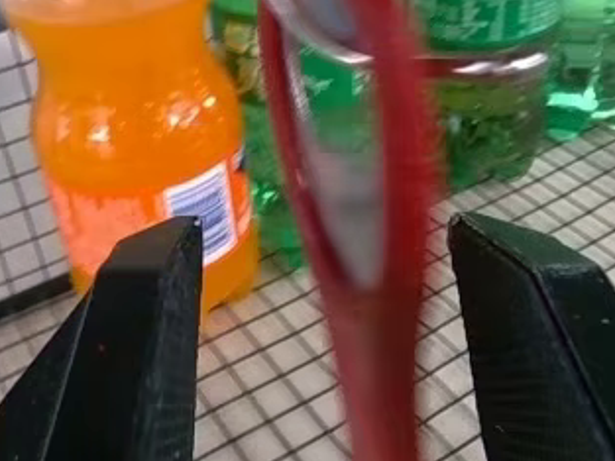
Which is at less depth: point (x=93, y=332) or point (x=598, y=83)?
point (x=93, y=332)
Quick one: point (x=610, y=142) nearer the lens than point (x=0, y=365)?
no
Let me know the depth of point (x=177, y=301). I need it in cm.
8.5
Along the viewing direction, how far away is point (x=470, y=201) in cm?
31.3
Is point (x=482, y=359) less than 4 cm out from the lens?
no
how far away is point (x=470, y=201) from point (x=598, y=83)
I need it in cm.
7.3
